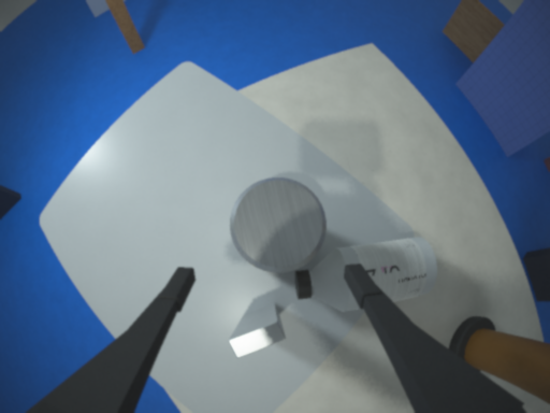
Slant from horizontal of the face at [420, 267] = 1 degree
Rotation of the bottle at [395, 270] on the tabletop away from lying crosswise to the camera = 5 degrees
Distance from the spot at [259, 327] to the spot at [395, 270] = 140 millimetres
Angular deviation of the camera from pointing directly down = 14 degrees
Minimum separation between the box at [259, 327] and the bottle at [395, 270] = 24 millimetres
